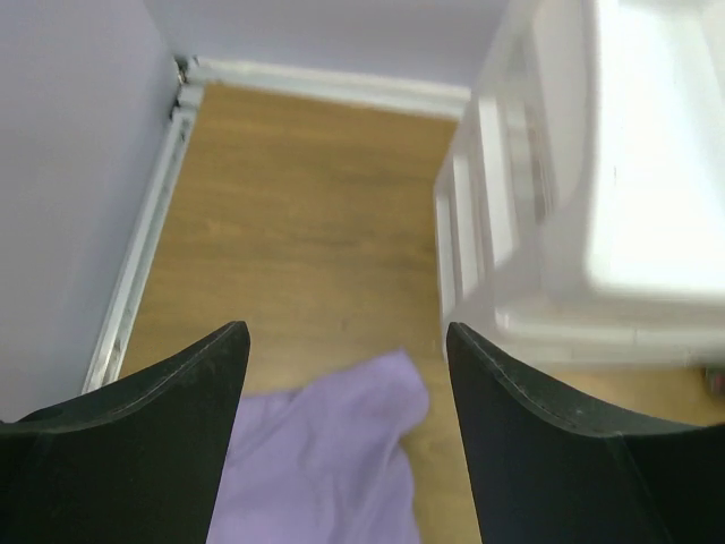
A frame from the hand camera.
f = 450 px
Measured from the camera, point (385, 392) is 338 mm away.
From the camera's viewpoint, the closer of point (556, 285) and point (129, 391) is point (129, 391).
Looking at point (410, 487) and point (107, 232), the camera sits closer to point (410, 487).
In terms of distance to the camera, between point (3, 213) and point (692, 232) the larger belongs to point (3, 213).
